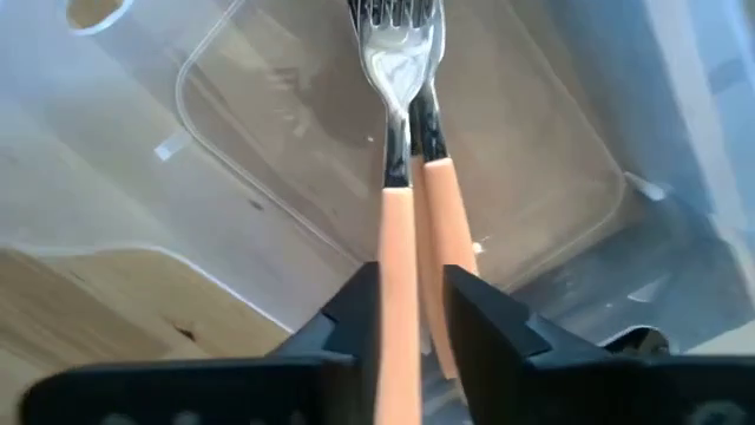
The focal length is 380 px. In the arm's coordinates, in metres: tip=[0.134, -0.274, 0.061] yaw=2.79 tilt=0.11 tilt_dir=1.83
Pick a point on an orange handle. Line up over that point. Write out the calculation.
Orange handle: pixel (399, 340)
Where the gripper would land: (421, 277)
Offset right in the picture ≈ -0.007 m
Offset up in the picture ≈ -0.015 m
Picture right, in the arm's axes = (cos(yaw), sin(yaw)) = (cos(2.79), sin(2.79)) = (-0.939, 0.344)
Picture up, in the arm's axes = (-sin(yaw), cos(yaw)) = (-0.344, -0.939)
Move = offset right × picture right + offset up × picture up = -0.007 × (-0.939, 0.344) + (-0.015) × (-0.344, -0.939) = (0.012, 0.012) m
Target = tip + move = (0.134, -0.274) + (0.012, 0.012) = (0.146, -0.262) m
Distance to move = √(0.012² + 0.012²) = 0.017 m
Lined up before moving (within 0.02 m)? 0.017 < 0.02, so yes
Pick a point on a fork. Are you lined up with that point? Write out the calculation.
Fork: pixel (394, 25)
Where the gripper would land: (421, 277)
Offset right in the picture ≈ -0.006 m
Offset up in the picture ≈ 0.065 m
Picture right, in the arm's axes = (cos(yaw), sin(yaw)) = (cos(2.79), sin(2.79)) = (-0.939, 0.344)
Picture up, in the arm's axes = (-sin(yaw), cos(yaw)) = (-0.344, -0.939)
Move = offset right × picture right + offset up × picture up = -0.006 × (-0.939, 0.344) + 0.065 × (-0.344, -0.939) = (-0.017, -0.063) m
Target = tip + move = (0.134, -0.274) + (-0.017, -0.063) = (0.117, -0.337) m
Distance to move = √((-0.017)² + (-0.063)²) = 0.065 m
Lined up (within 0.02 m)? 0.065 ≥ 0.02, so no
